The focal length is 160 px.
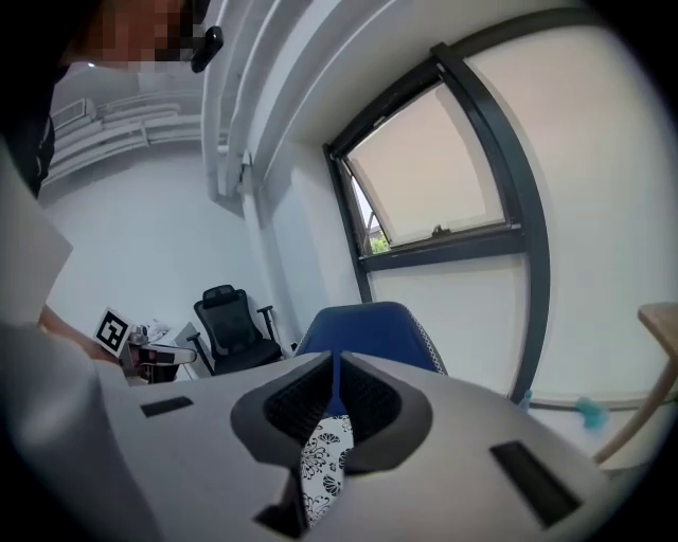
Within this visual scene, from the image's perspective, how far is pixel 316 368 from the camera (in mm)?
82

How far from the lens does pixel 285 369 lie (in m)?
0.075

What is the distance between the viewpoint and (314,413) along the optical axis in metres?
0.075

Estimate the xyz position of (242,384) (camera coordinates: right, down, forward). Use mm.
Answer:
(-43, 51, 55)

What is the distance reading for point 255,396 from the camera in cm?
4.9

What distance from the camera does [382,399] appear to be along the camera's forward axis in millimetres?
64

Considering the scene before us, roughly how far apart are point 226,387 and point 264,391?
0.017 metres

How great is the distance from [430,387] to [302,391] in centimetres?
6.1

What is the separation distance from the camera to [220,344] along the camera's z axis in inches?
43.65

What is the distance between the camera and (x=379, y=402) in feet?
0.215

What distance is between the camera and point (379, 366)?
0.080m

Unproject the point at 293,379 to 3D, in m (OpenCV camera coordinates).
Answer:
(-0.022, 0.054, 0.067)

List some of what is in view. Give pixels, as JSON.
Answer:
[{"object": "cushion", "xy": [321, 466]}]

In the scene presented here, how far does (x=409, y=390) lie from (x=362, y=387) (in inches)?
1.21
